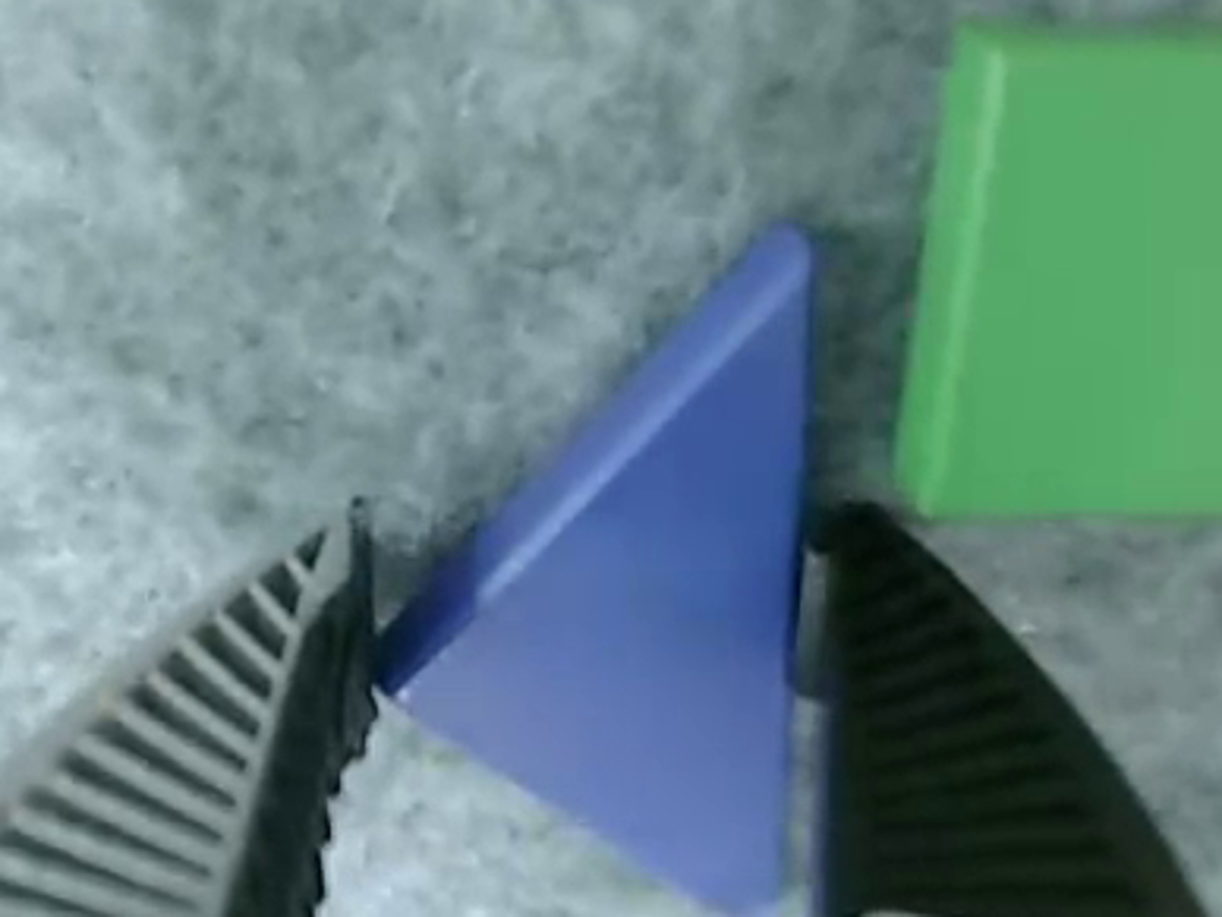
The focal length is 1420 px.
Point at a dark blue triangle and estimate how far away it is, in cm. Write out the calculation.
Position in the image: (650, 622)
Endpoints: (447, 553), (802, 570)
Size in the image = √((802 - 447)² + (570 - 553)²) = 355 px
Physical size ≈ 2.9 cm
Depth = focal length × physical size / size in the image = 1420 × 2.9 / 355 = 11.6 cm
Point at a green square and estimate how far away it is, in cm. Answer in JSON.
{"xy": [1173, 275], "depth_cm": 10.3}
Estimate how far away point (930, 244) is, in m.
0.110
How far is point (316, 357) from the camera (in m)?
0.116
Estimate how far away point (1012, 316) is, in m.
0.104
